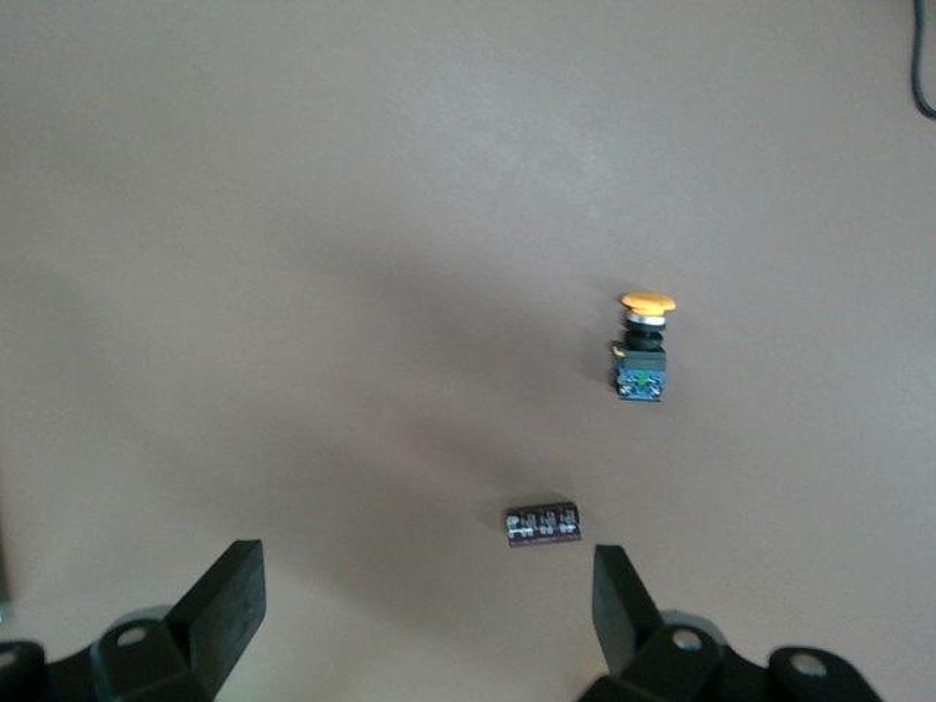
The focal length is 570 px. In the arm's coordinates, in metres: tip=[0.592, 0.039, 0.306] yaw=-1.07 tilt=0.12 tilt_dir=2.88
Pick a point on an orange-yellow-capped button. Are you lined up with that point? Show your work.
Orange-yellow-capped button: at (641, 303)
Going straight down, the gripper lands at: (485, 350)
Error right in the image ≈ 0.118 m
Error up in the image ≈ 0.043 m
Image right, in the arm's axes = (cos(yaw), sin(yaw)) = (cos(-1.07), sin(-1.07)) = (0.480, -0.877)
Image up, in the arm's axes = (-sin(yaw), cos(yaw)) = (0.877, 0.480)
Move = error right · image right + error up · image up = 0.118 · (0.480, -0.877) + 0.043 · (0.877, 0.480) = (0.094, -0.083) m
Goal = tip + move = (0.592, 0.039) + (0.094, -0.083) = (0.686, -0.044) m
Distance to move = √(0.094² + (-0.083)²) = 0.125 m
Lined up (within 0.02 m)? 0.125 ≥ 0.02, so no
